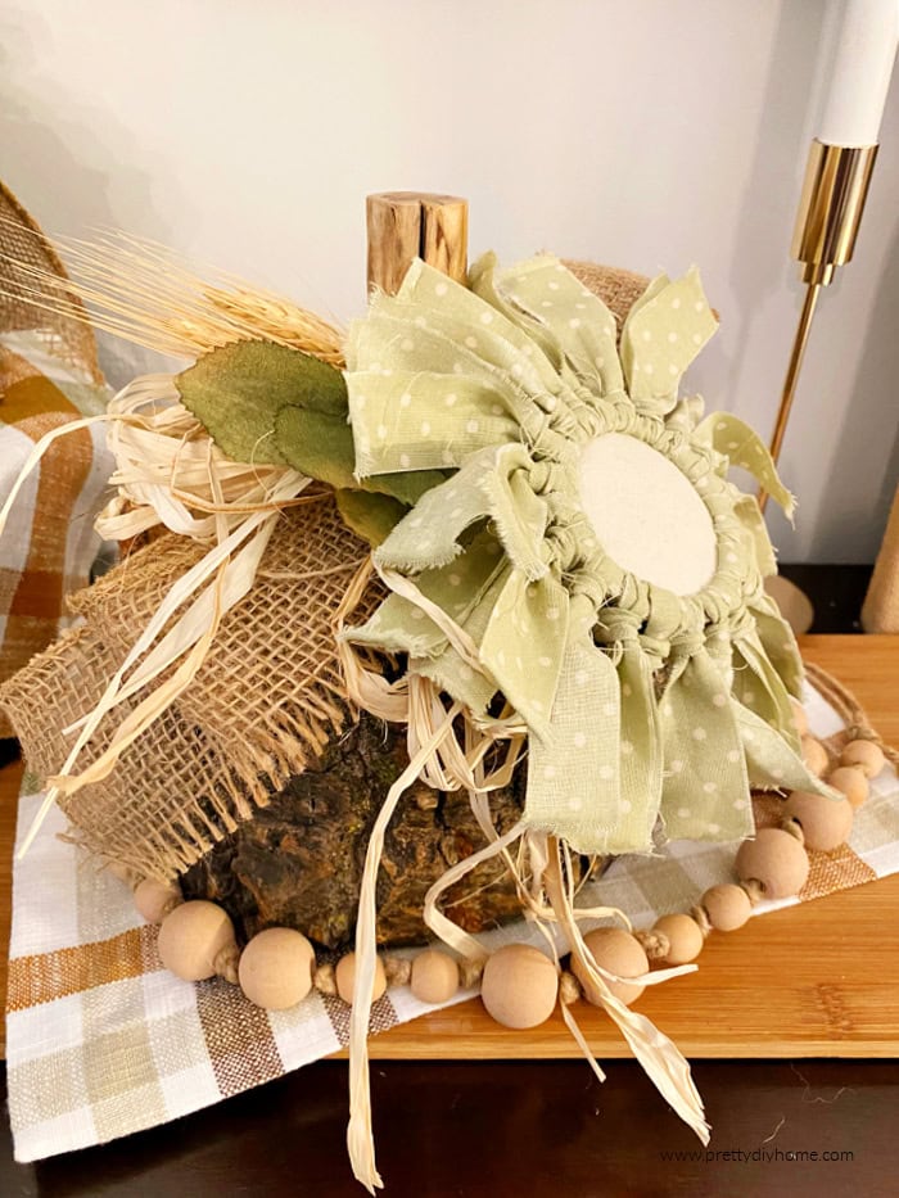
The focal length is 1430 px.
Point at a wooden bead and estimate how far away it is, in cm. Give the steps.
Pixel: (276, 968)
Opposite edges: (265, 1008), (289, 927)
Apparent span = √((289 - 265)² + (1008 - 927)²) = 84 px
Physical span ≈ 2.5 cm
Depth = focal length · physical span / apparent span = 1430 · 2.5 / 84 = 42.6 cm
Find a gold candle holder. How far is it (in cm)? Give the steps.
Pixel: (823, 245)
Opposite edges: (762, 507), (846, 145)
Apparent span = √((846 - 762)² + (507 - 145)²) = 372 px
Physical span ≈ 14.0 cm
Depth = focal length · physical span / apparent span = 1430 · 14.0 / 372 = 53.8 cm
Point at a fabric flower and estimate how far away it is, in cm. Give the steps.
Pixel: (552, 569)
Opposite edges: (424, 266), (706, 836)
Apparent span = √((706 - 424)² + (836 - 266)²) = 636 px
Physical span ≈ 17.4 cm
Depth = focal length · physical span / apparent span = 1430 · 17.4 / 636 = 39.1 cm
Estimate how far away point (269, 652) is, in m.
0.393
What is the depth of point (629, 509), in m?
0.407
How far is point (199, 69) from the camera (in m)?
0.565
